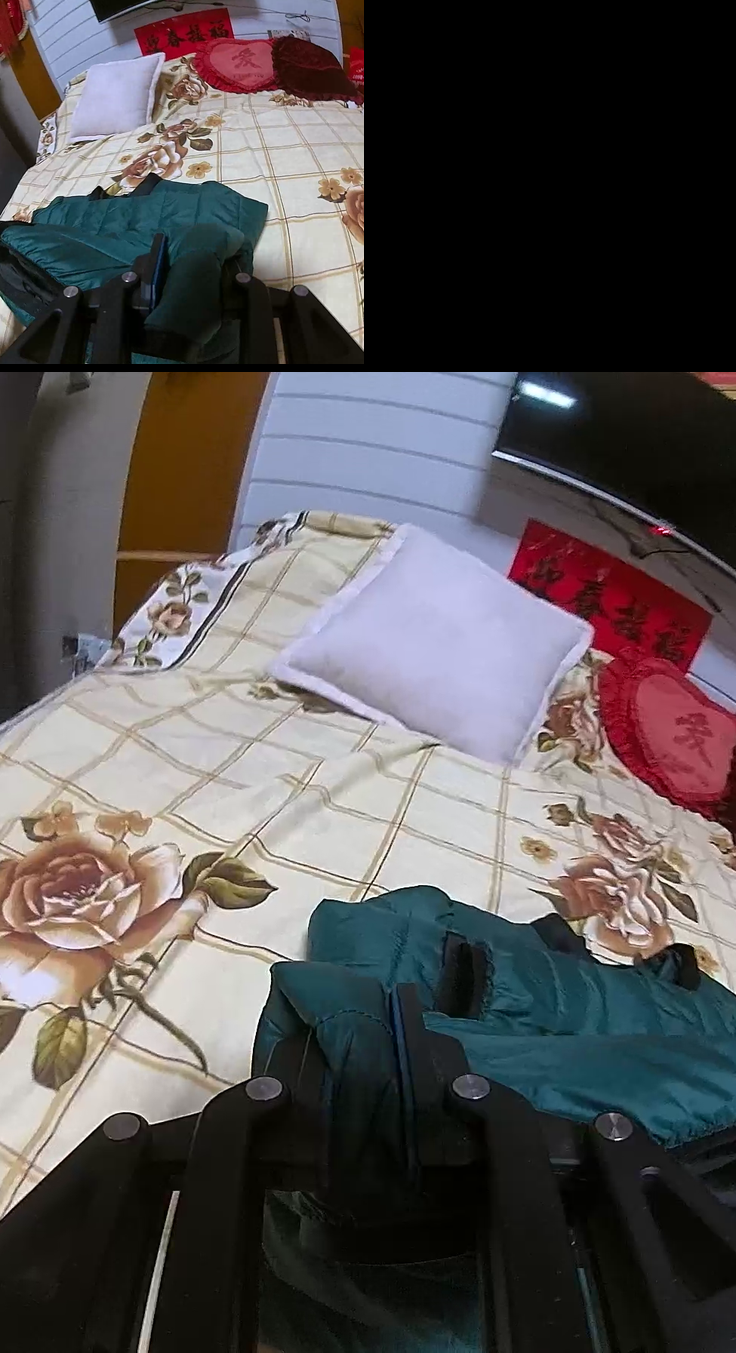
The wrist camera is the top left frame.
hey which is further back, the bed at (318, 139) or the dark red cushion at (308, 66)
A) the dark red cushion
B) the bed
A)
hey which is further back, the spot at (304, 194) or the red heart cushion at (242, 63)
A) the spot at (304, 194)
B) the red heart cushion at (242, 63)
B)
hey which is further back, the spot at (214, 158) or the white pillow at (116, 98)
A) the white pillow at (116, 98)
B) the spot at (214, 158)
A)
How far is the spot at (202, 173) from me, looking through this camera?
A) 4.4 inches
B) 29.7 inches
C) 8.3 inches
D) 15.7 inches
D)
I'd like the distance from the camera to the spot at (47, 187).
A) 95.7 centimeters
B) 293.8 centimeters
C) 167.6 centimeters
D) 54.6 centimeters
D)
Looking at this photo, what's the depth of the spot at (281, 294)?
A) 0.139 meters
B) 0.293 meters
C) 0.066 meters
C)
